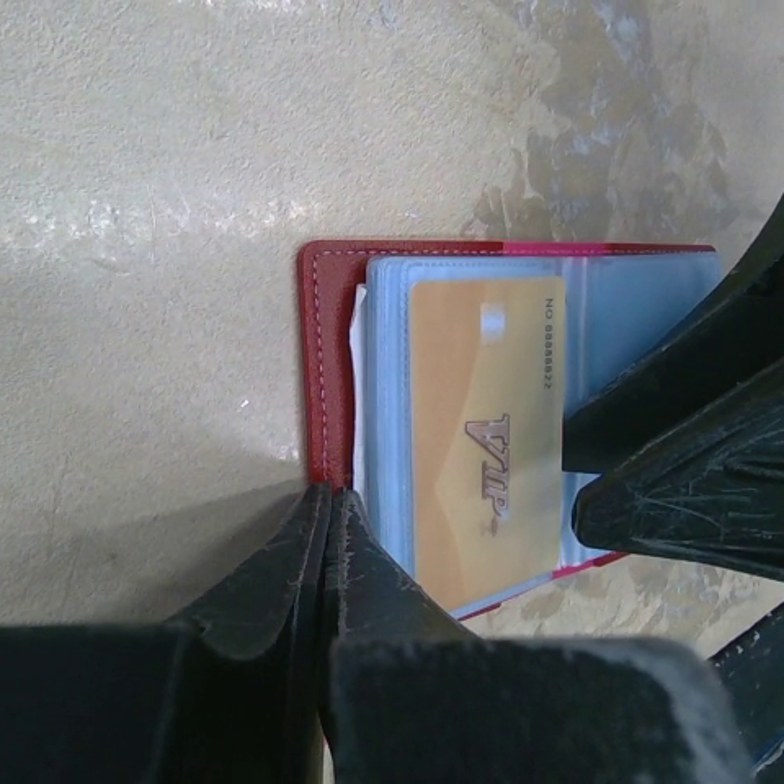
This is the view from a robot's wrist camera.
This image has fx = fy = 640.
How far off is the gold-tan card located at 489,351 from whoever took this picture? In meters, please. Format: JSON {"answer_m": 0.161}
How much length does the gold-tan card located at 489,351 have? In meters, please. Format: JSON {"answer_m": 0.084}
